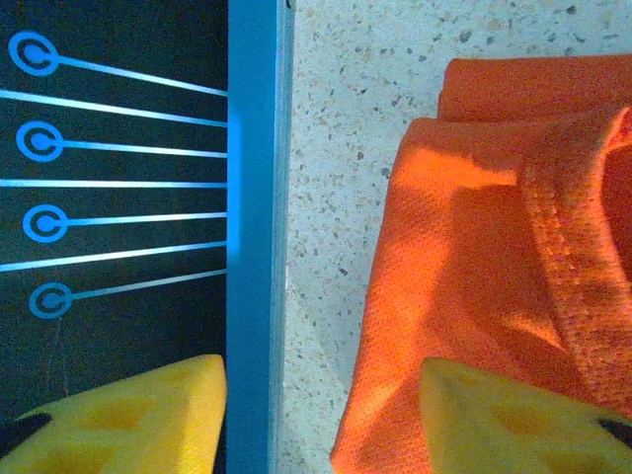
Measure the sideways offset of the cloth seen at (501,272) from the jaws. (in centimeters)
right 5.2
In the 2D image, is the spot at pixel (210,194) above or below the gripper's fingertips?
above
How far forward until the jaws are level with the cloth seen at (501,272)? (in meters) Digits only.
0.029
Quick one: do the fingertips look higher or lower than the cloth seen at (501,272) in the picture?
lower
